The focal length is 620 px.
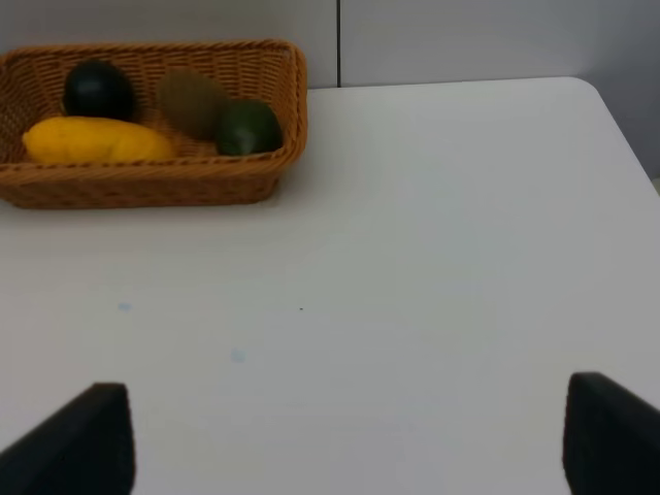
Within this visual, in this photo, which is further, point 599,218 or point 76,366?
point 599,218

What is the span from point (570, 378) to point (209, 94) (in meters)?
0.374

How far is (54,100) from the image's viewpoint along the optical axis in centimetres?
61.1

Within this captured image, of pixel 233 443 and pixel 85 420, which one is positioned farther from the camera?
pixel 233 443

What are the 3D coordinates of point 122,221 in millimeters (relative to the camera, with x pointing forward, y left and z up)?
(509, 169, 24)

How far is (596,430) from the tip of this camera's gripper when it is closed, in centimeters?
4.4

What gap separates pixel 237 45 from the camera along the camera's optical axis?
1.956ft

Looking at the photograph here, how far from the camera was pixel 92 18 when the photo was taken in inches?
23.38

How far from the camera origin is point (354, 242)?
0.482 meters

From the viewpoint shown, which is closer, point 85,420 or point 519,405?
point 85,420

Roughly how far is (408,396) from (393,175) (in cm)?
21.7

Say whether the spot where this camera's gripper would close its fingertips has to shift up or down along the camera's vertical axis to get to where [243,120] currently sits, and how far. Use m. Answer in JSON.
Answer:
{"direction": "up", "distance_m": 0.136}

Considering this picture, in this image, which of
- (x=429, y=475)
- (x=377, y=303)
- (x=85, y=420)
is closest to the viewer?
(x=85, y=420)

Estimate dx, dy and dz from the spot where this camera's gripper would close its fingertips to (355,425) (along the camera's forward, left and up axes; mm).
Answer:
(255, -11, -74)

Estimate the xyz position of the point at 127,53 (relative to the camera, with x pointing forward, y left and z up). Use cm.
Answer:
(59.8, 19.3, 18.9)

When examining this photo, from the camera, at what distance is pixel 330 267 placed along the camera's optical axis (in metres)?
0.465

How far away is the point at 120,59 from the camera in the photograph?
60.1 centimetres

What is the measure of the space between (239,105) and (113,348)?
8.65 inches

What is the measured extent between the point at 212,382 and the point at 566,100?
43.4 cm

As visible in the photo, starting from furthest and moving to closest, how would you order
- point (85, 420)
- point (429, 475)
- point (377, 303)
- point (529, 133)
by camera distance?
point (529, 133) → point (377, 303) → point (429, 475) → point (85, 420)

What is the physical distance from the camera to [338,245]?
1.576 ft

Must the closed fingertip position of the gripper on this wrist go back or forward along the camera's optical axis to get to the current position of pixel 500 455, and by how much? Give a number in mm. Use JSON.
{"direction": "forward", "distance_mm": 238}

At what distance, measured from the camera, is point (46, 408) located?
0.389 meters

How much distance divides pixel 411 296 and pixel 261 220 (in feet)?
0.465

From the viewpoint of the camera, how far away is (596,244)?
18.55 inches

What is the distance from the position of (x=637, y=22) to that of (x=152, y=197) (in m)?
0.481

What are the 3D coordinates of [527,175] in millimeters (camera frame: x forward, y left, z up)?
(530, -168, 64)
